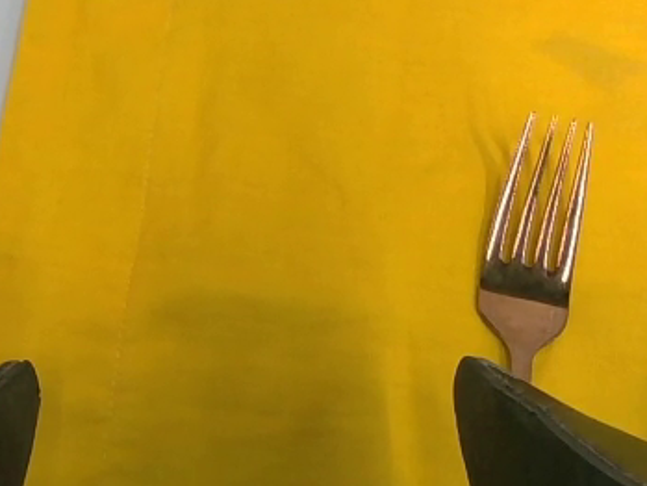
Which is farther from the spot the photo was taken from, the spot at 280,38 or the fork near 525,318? The spot at 280,38.
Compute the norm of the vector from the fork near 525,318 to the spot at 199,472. 9.2 centimeters.
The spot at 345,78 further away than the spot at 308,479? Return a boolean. True
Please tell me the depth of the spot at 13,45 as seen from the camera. 21.6 centimeters.
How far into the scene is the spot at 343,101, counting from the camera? 21.8 centimeters.
